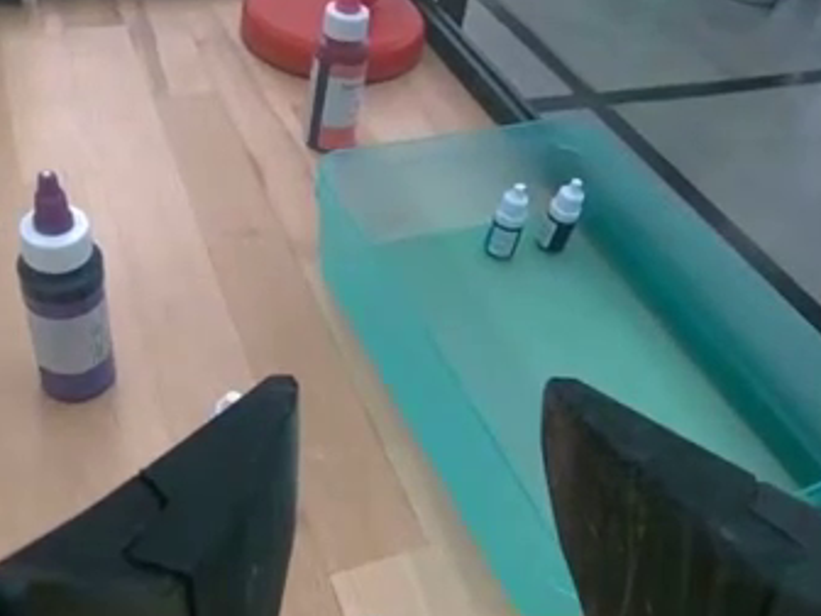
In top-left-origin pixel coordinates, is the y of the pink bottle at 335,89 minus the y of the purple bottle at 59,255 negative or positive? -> negative
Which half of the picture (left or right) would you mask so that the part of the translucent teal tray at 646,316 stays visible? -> left
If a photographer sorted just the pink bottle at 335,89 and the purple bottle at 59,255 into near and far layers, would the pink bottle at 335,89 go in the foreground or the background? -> the background
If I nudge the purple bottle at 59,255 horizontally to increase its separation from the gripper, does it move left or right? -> left
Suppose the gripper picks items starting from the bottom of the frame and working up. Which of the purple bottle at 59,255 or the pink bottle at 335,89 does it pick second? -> the pink bottle
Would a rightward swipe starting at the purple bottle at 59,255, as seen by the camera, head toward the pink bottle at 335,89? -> yes
